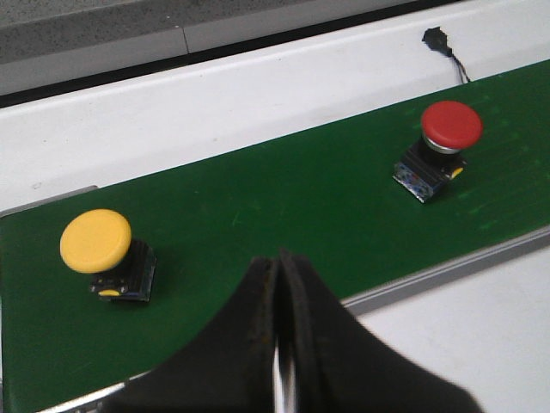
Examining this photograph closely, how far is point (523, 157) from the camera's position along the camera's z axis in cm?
34.5

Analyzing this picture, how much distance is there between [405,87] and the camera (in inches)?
18.74

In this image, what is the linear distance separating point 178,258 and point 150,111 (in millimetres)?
216

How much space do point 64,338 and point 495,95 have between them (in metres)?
0.39

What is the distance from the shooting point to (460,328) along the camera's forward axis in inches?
13.58

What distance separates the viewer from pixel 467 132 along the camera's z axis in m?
0.27

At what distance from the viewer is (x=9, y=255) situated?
1.012 ft

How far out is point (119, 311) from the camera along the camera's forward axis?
0.29 meters

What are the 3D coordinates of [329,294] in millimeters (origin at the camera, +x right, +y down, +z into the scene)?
(12, 24, 94)

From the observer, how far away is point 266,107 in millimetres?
464

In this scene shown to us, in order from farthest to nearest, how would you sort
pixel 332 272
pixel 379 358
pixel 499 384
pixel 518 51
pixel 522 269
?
pixel 518 51 > pixel 522 269 > pixel 499 384 > pixel 332 272 > pixel 379 358

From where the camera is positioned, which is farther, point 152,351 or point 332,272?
point 332,272

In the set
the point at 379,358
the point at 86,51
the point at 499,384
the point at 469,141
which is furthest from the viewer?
the point at 86,51

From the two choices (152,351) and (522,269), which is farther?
(522,269)

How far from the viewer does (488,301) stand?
1.166 feet

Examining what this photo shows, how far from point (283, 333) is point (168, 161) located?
34.4cm

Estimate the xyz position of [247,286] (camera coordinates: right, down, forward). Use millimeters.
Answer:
(-7, 23, 98)

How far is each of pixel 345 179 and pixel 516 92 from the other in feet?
0.59

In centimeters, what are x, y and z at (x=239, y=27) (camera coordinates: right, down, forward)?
(-4.1, -18.2, 48.0)

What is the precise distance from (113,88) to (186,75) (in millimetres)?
83

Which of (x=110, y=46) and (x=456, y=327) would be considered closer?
(x=456, y=327)

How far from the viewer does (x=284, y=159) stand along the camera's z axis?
0.35 m

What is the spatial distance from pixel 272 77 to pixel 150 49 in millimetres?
138
